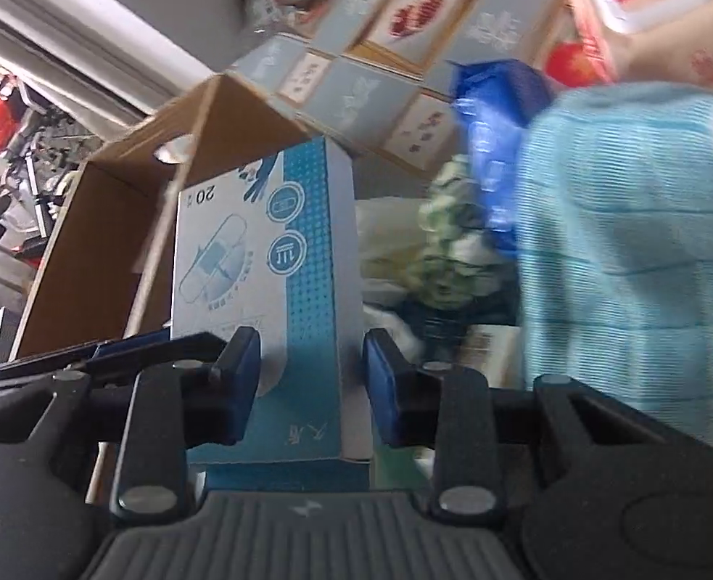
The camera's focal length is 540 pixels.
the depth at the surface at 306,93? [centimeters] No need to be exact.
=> 54
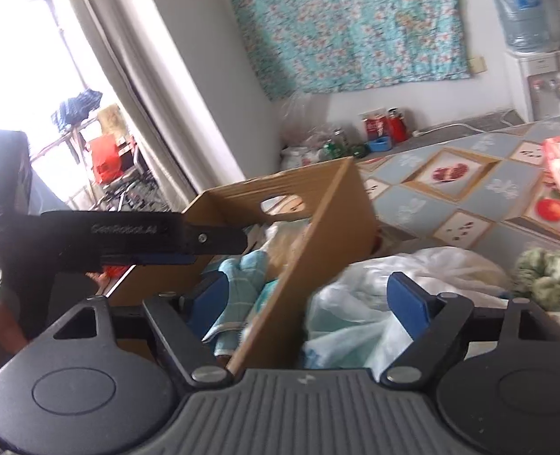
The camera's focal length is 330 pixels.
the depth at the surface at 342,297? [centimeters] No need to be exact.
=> 24
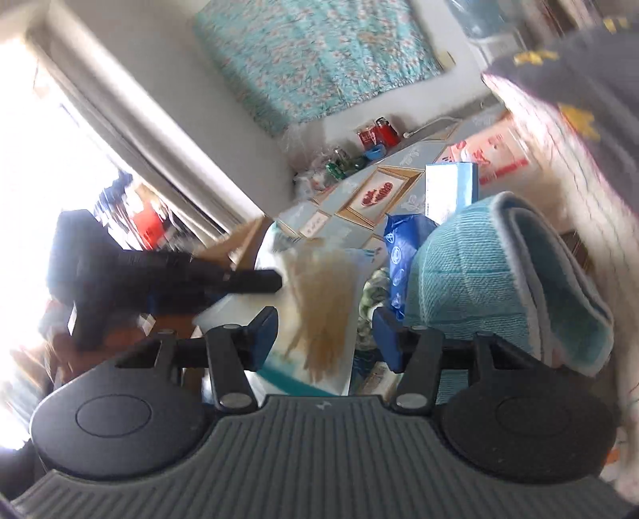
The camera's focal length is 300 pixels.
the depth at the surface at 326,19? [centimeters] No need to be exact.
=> 137
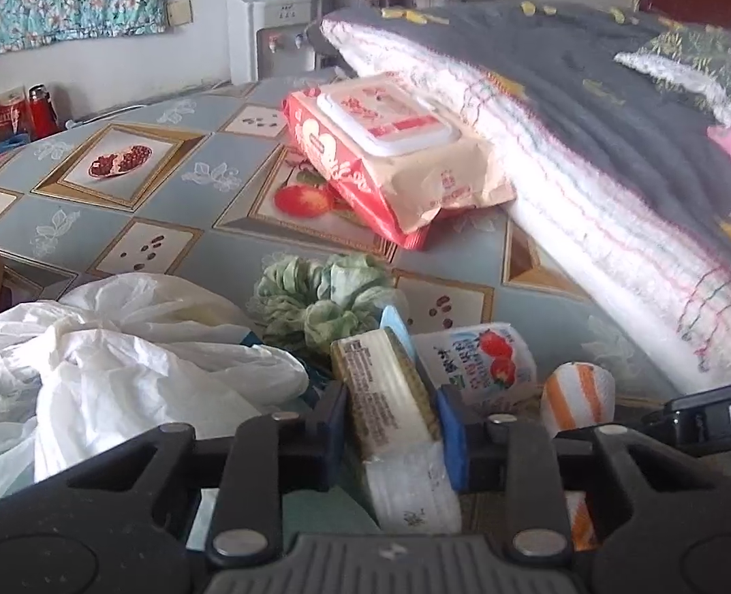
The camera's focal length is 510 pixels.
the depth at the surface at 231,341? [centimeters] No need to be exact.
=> 20
